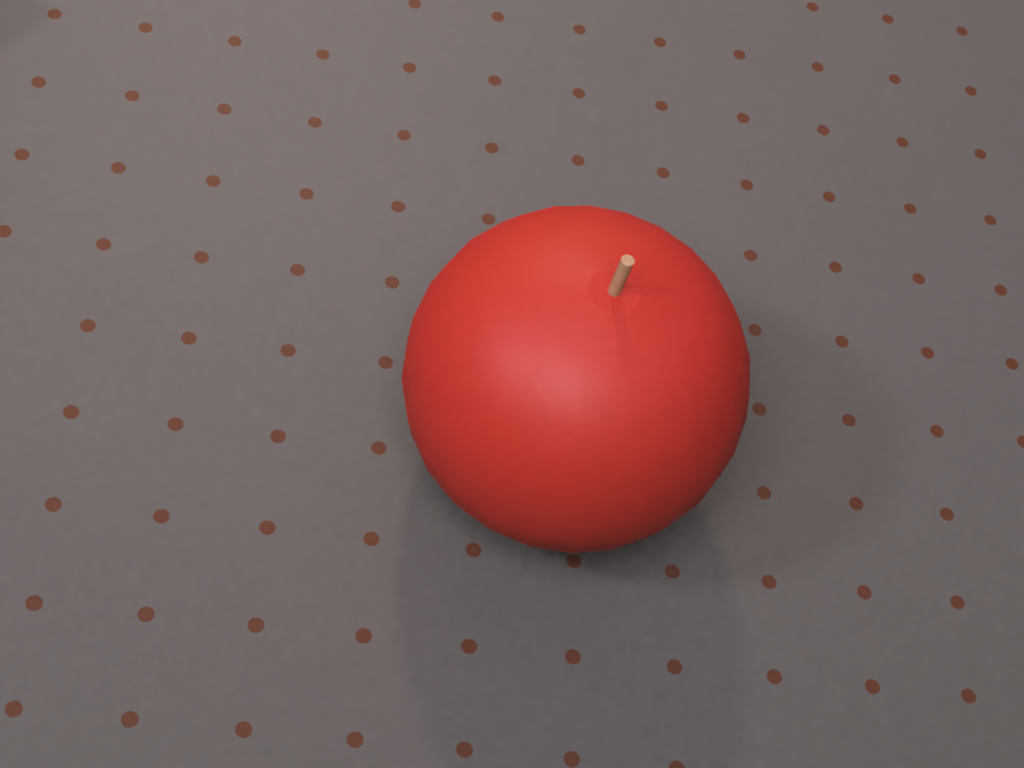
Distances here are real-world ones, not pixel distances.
The spot at (981,143) and the spot at (608,211): distance?
6.0 inches
camera to the spot at (23,558) distance pls
12.8 inches
For this image, determine the depth of the spot at (502,272).
12.1 inches
Tell me how far into the scene the spot at (612,254) sits, measured from the camera.
12.2 inches
What's the depth of the spot at (328,467) in this frame?
13.7 inches
Is the spot at (981,143) farther from the camera than the spot at (608,211)?
yes
How far away from the viewer does the spot at (575,380) sit?
11.7 inches
How much is the distance from the spot at (502,272) to the spot at (575,380)?
1.0 inches
